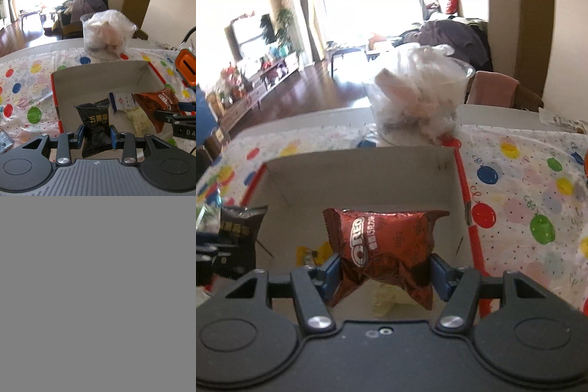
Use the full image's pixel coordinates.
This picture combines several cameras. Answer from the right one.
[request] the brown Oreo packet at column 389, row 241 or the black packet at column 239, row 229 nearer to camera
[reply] It's the brown Oreo packet.
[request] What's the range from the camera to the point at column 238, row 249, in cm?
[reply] 15.6 cm from the camera.
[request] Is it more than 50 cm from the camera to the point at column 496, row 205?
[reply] No.
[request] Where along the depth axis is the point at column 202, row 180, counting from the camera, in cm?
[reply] It's about 48.1 cm away.
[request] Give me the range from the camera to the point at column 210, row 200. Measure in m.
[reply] I'd say 0.415 m.
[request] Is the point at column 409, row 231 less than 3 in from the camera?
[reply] No.
